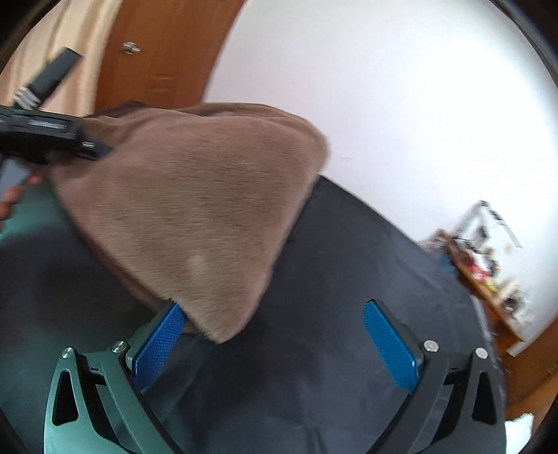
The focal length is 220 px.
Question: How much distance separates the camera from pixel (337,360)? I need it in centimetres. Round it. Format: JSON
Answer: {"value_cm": 18}

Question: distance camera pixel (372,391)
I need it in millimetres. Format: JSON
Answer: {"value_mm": 162}

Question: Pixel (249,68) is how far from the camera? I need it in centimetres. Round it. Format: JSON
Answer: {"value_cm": 112}

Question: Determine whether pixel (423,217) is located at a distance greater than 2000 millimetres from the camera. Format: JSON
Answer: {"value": false}

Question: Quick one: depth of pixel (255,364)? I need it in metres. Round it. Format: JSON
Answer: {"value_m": 0.15}

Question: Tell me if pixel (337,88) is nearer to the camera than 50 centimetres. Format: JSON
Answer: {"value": false}

